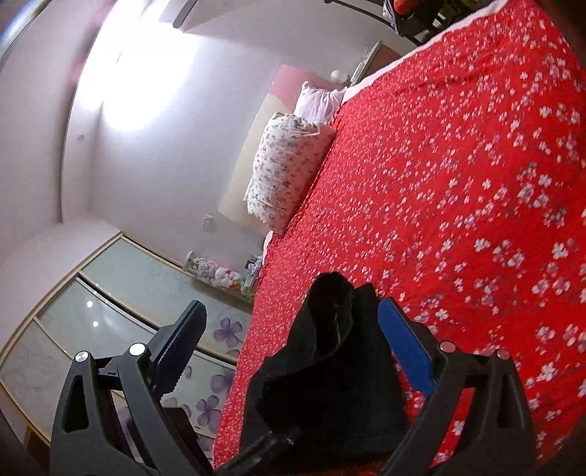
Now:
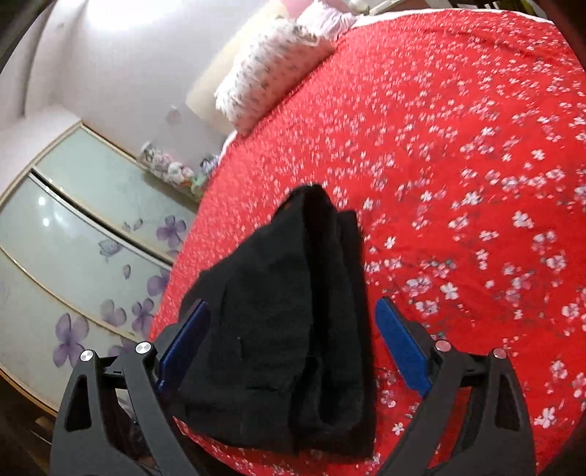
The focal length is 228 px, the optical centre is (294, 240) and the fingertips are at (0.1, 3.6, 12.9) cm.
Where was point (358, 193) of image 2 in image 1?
[378, 267]
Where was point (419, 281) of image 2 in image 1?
[422, 315]
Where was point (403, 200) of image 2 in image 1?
[406, 263]
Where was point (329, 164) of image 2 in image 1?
[355, 249]
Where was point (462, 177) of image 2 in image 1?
[440, 230]
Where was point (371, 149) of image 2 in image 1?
[381, 228]
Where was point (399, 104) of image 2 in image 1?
[394, 180]
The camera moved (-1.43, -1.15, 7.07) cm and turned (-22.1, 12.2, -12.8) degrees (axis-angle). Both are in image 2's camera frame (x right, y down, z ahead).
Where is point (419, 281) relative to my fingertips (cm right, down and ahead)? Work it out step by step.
In image 1: (422, 315)
Lens distortion: too large to triangulate
Estimated depth ≈ 11.8 cm
Right of the camera ≈ 7.4 cm
Down from the camera ≈ 2.4 cm
From the fingertips = (right, down, depth) − fingertips = (7.4, 2.4, 11.8) − (0.1, 3.6, 12.9) = (7.3, -1.2, -1.1) cm
Is that point where the fingertips would close? no
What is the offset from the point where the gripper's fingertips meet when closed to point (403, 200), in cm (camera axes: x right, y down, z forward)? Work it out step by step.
In image 1: (406, 263)
Lens distortion: small
Without the rotation = (406, 263) rotated by (22.1, -12.2, 12.8) degrees = (354, 193)
Parallax in x = 354 − 403 = -49 px
Pixels from centre = 354 − 294 = 60 px
Depth = (focal length × move right − pixels from centre × move ahead) / parallax = (228 × (-1.43) − 60 × 7.07) / (-49) = (-326.04 − 424.2) / (-49) = -750.24 / (-49) = 15.3 cm
Right of the camera ≈ 8.1 cm
Down from the camera ≈ -2.9 cm
From the fingertips = (right, down, depth) − fingertips = (8.1, -2.9, 15.3) − (0.1, 3.6, 12.9) = (8.0, -6.5, 2.4) cm
Is that point where the fingertips would close? no
